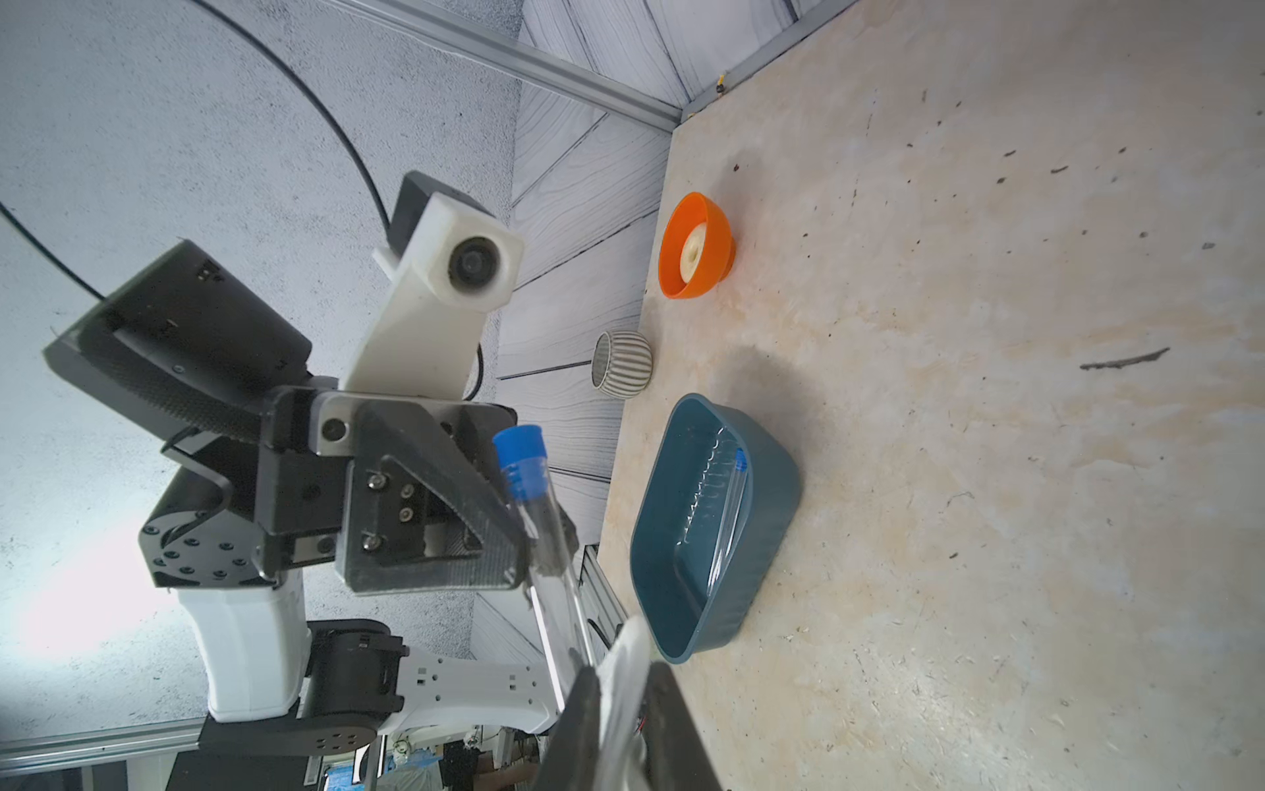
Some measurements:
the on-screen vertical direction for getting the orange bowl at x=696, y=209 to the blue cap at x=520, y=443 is down
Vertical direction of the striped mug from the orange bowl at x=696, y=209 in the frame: down
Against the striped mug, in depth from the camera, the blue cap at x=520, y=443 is closer.
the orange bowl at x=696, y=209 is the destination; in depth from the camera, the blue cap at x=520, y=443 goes farther
